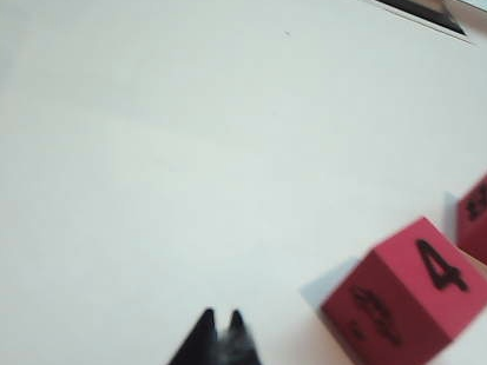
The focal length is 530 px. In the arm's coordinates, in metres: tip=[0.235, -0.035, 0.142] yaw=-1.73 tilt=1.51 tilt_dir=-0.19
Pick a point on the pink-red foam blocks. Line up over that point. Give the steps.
Pink-red foam blocks: at (407, 300)
Where the gripper would land: below the picture
Gap right in the picture ≈ 0.105 m
Gap up in the picture ≈ 0.094 m
Picture right, in the arm's axes = (cos(yaw), sin(yaw)) = (cos(-1.73), sin(-1.73)) = (-0.159, -0.987)
Picture up, in the arm's axes = (-sin(yaw), cos(yaw)) = (0.987, -0.159)
Move = gap right × picture right + gap up × picture up = 0.105 × (-0.159, -0.987) + 0.094 × (0.987, -0.159) = (0.076, -0.119) m
Target = tip + move = (0.235, -0.035) + (0.076, -0.119) = (0.311, -0.154) m
Length of the move = √(0.076² + (-0.119)²) = 0.141 m
Already lined up (within 0.02 m)? 0.141 ≥ 0.02, so no
